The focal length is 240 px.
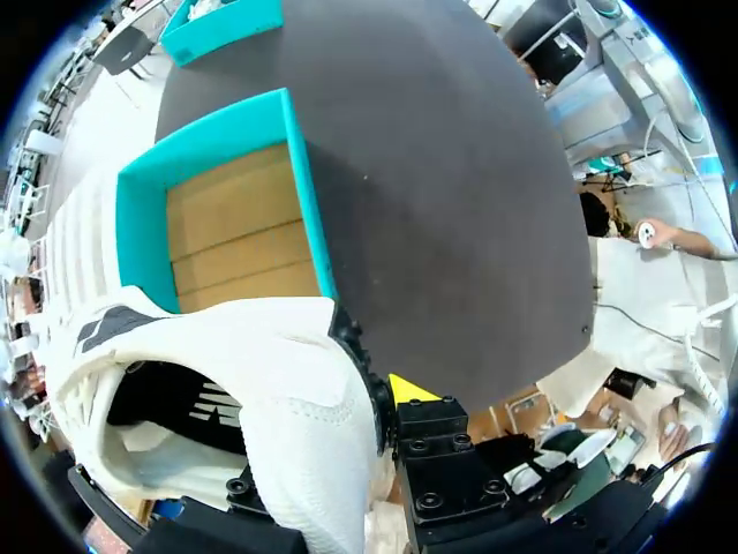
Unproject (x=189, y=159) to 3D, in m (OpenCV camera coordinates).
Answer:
(-0.284, -0.196, 0.277)

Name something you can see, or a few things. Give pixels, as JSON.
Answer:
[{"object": "white shoe", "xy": [271, 352]}]

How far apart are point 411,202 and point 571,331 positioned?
0.518 meters

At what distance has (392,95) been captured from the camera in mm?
363

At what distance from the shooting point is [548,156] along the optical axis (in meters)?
0.408

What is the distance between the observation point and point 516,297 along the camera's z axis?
1.371ft

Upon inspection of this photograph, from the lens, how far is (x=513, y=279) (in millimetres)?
414

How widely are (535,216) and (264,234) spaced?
52.3 centimetres

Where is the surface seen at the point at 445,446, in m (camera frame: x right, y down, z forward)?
(0.026, 0.053, 0.063)

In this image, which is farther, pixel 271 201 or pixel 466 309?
pixel 466 309

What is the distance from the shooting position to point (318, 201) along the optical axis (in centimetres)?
36.7

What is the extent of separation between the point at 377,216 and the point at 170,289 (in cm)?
38.6

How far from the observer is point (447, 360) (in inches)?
16.19

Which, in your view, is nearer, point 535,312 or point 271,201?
point 271,201

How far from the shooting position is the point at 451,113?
0.378m

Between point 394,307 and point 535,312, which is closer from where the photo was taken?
point 394,307

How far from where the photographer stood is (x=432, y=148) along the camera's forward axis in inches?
14.93

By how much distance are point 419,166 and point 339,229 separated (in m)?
0.175
